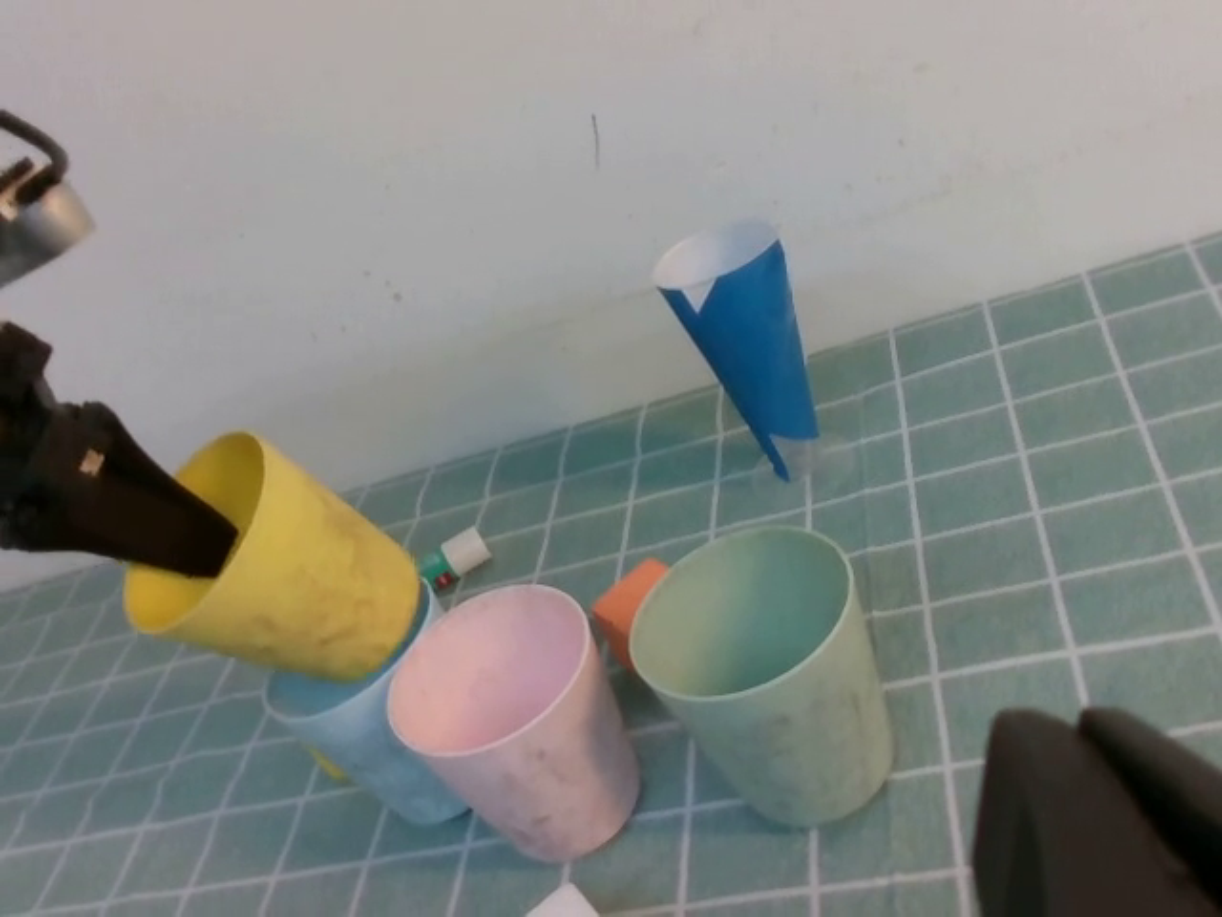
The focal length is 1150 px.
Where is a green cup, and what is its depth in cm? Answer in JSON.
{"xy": [749, 640], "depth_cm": 41.5}
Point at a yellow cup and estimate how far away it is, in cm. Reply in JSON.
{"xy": [316, 593], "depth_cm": 40.2}
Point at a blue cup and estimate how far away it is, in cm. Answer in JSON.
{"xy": [722, 281], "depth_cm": 46.4}
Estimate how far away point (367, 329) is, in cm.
64.5
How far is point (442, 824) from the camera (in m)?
0.467
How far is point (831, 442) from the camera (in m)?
0.547
